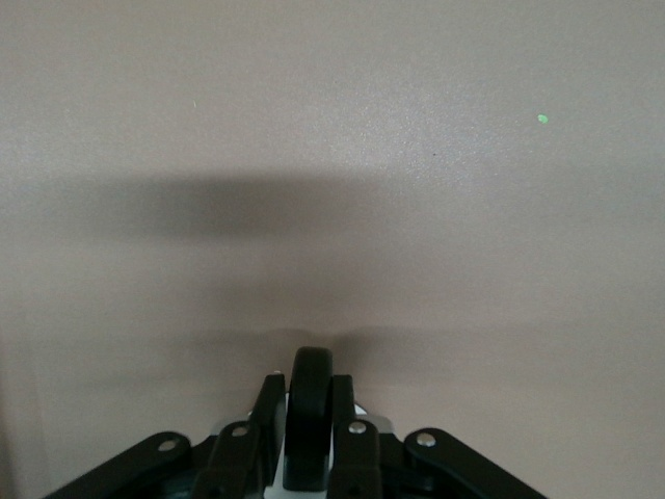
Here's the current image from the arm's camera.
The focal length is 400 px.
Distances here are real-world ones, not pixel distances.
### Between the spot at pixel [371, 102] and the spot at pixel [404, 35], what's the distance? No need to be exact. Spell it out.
three centimetres

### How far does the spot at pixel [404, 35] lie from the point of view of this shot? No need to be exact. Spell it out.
eighteen centimetres

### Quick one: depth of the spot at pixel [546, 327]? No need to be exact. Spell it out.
twenty centimetres

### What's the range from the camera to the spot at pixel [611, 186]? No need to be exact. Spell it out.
nineteen centimetres

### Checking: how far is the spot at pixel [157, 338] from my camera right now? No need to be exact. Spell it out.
twenty-one centimetres

